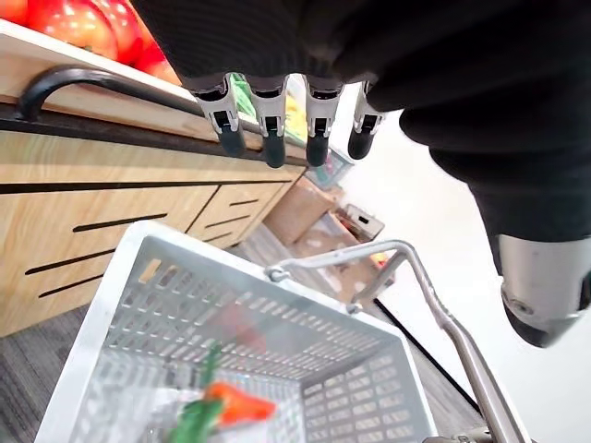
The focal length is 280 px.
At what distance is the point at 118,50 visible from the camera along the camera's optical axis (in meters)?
0.263

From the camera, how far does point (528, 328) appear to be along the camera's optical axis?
0.346 ft

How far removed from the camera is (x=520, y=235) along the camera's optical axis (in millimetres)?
82

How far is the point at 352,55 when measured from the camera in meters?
0.062

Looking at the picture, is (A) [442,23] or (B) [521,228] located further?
(B) [521,228]

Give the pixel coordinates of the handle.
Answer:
[424, 280]

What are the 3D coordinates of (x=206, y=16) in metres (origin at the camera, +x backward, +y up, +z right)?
(-0.063, 0.049, -0.022)

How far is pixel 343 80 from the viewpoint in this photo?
7.6cm

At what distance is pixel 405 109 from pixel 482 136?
0.75 inches

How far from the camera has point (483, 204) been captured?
0.084 metres

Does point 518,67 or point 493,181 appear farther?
point 493,181

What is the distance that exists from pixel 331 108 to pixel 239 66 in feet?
0.266

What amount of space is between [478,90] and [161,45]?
0.266ft

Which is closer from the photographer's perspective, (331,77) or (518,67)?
(518,67)

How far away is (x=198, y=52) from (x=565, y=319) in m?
0.145

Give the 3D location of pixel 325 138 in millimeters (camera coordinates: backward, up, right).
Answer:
(-177, 58, 14)

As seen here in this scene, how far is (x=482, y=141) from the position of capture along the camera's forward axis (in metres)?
0.063

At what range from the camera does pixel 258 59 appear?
0.076 meters
